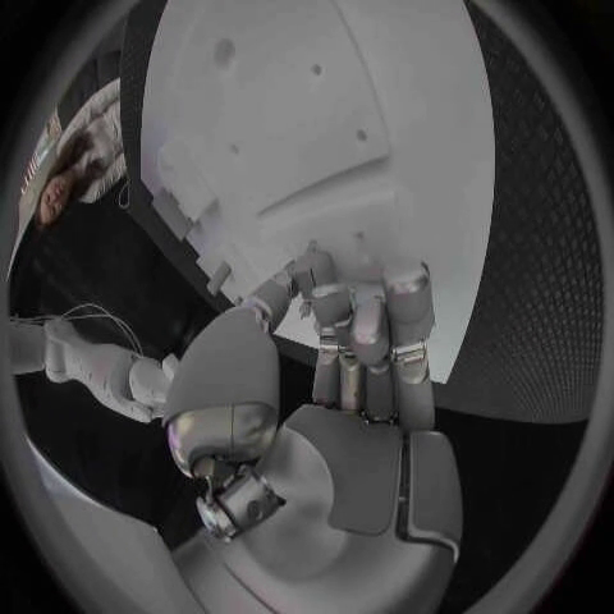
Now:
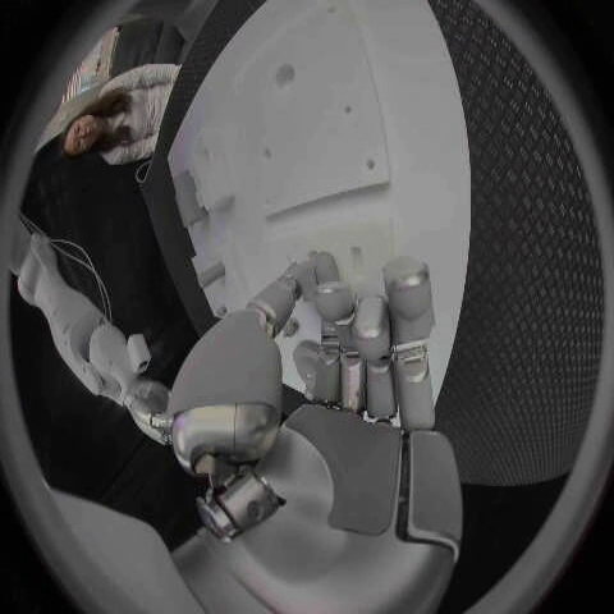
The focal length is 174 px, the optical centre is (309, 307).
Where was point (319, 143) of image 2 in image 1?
[291, 124]
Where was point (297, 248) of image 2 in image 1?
[295, 240]
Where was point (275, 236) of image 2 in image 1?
[270, 229]
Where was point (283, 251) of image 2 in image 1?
[282, 244]
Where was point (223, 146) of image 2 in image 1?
[189, 153]
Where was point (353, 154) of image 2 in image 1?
[337, 127]
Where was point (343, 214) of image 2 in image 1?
[338, 195]
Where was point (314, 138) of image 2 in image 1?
[283, 119]
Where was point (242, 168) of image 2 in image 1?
[216, 169]
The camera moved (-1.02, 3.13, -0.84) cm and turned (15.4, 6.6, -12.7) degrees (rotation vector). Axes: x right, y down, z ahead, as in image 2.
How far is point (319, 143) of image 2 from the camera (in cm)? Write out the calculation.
In image 1: (291, 124)
Lens distortion: too large to triangulate
Depth: about 9.6 cm
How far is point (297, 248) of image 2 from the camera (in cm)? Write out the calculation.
In image 1: (295, 240)
Lens distortion: too large to triangulate
Depth: about 14.4 cm
